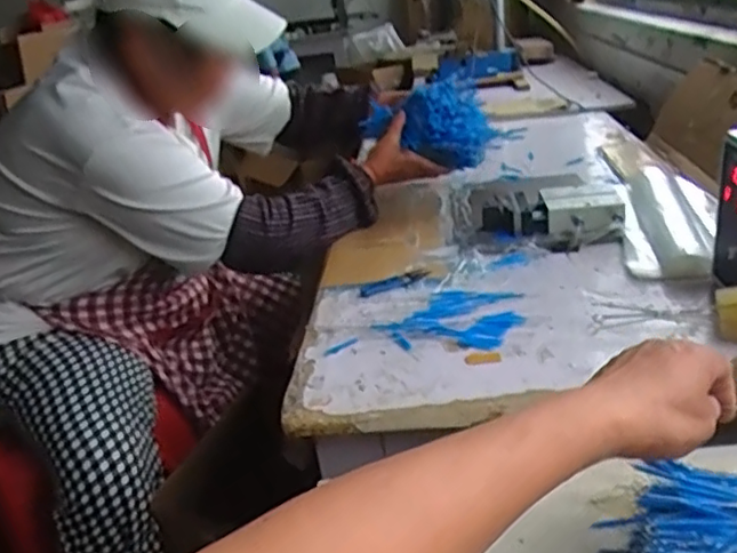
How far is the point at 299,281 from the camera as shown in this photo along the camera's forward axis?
151.9 centimetres

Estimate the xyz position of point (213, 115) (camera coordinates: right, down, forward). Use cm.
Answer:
(-28.5, -29.6, 129.9)

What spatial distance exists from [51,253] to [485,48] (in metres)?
1.822

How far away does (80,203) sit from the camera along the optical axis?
40.69 inches

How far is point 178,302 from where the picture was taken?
4.331 feet

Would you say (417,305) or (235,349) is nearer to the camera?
(417,305)

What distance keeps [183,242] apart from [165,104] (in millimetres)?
291

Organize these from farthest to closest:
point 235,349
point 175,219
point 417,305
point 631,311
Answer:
point 235,349 > point 175,219 > point 417,305 > point 631,311

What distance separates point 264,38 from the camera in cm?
117.1

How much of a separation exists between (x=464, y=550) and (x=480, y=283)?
612 mm

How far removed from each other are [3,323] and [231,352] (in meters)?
0.422

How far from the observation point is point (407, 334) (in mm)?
798

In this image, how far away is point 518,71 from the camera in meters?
2.547

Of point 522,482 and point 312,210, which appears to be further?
point 312,210

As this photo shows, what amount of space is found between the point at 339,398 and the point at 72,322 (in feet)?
2.202

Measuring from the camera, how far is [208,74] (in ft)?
3.924

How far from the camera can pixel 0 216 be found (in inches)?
42.47

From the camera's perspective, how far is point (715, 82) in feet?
4.218

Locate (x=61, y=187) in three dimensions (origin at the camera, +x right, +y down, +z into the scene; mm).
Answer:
(-439, -127, 1020)

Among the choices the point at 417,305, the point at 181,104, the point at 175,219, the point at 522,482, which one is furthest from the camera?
the point at 181,104

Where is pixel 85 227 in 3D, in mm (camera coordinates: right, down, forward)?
(-431, -74, 1085)

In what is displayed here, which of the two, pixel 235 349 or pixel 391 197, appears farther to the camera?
pixel 235 349

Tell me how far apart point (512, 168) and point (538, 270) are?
544 mm
